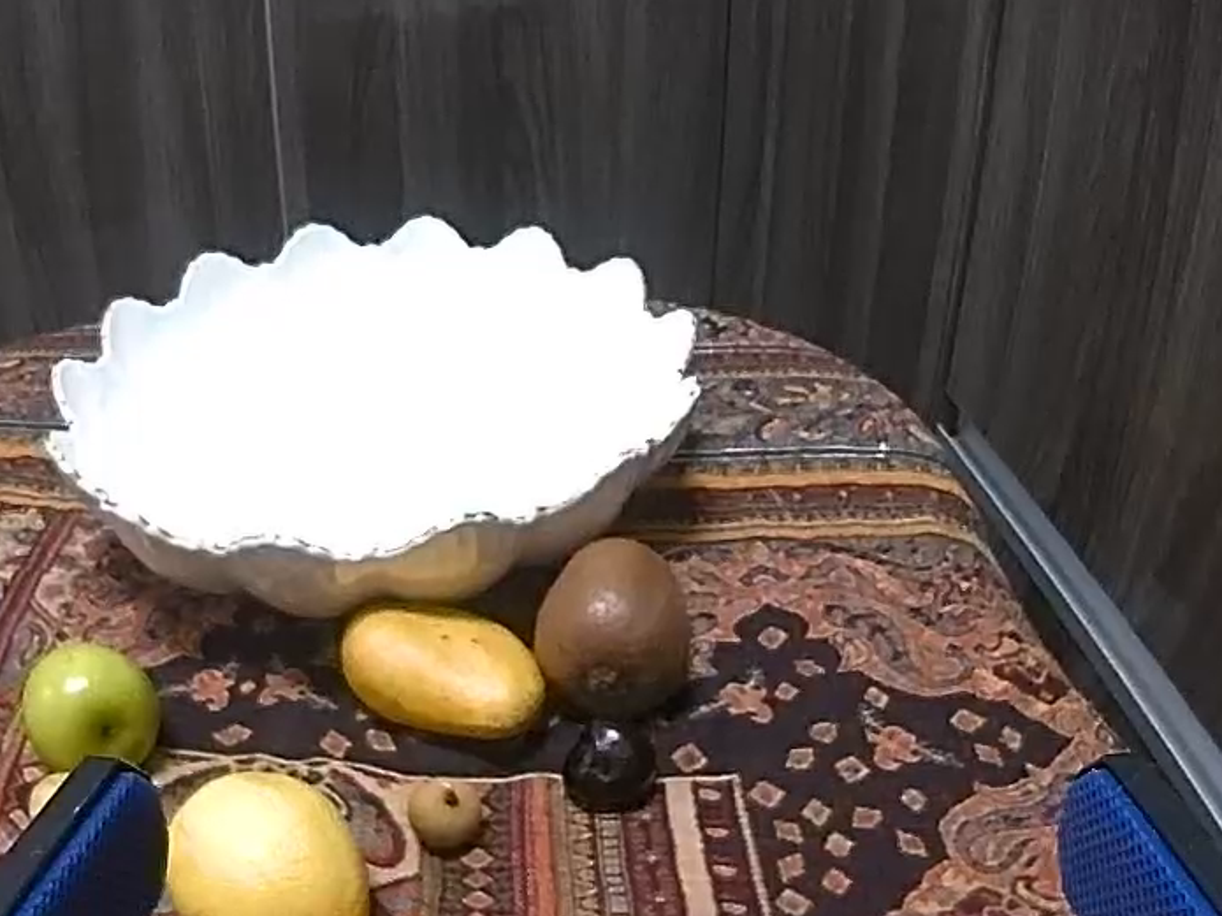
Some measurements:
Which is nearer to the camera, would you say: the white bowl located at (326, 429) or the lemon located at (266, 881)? The lemon.
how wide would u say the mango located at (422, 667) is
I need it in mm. ~42 millimeters.
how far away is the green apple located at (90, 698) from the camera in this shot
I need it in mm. ~318 millimeters.
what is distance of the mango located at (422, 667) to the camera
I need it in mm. ~351 millimeters.
